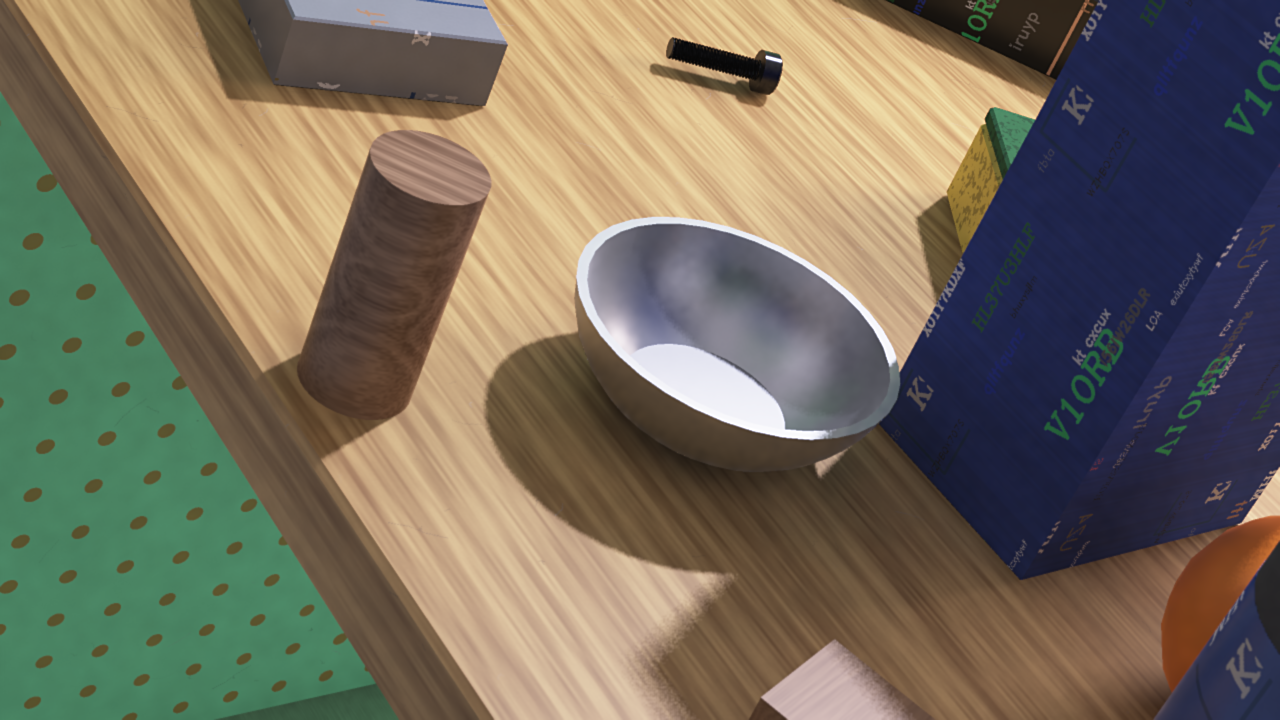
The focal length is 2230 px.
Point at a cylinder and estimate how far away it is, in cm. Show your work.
Location: (392, 273)
Endpoints: (345, 415), (440, 137)
Size in the image = √((440 - 345)² + (415 - 137)²) = 294 px
Actual size ≈ 7.6 cm
Depth = focal length × actual size / size in the image = 2230 × 7.6 / 294 = 57.6 cm
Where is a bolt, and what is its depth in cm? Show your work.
Location: (731, 63)
Endpoints: (667, 46), (780, 76)
Size in the image = √((780 - 667)² + (76 - 46)²) = 117 px
Actual size ≈ 4.2 cm
Depth = focal length × actual size / size in the image = 2230 × 4.2 / 117 = 80.1 cm
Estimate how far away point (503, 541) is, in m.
0.556
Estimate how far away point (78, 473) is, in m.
1.341
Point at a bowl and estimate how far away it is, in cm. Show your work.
Location: (730, 345)
Endpoints: (577, 273), (877, 424)
Size in the image = √((877 - 577)² + (424 - 273)²) = 336 px
Actual size ≈ 9.0 cm
Depth = focal length × actual size / size in the image = 2230 × 9.0 / 336 = 59.7 cm
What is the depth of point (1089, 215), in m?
0.586
